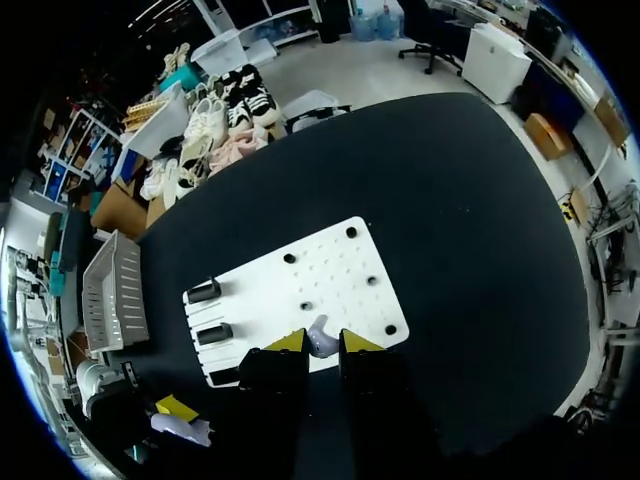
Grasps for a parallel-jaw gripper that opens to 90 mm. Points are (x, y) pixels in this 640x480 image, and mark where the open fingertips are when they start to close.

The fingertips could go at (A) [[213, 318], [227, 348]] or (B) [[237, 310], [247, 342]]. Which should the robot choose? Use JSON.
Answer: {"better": "A", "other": "slips"}

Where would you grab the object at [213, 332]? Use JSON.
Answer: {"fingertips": [[215, 318], [224, 348]]}

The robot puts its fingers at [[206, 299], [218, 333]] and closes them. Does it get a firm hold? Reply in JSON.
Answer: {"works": false, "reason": "finger_hits_object"}

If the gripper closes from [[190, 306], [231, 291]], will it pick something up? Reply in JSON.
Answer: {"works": true}

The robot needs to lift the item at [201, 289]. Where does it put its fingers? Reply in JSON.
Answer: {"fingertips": [[205, 279], [211, 308]]}

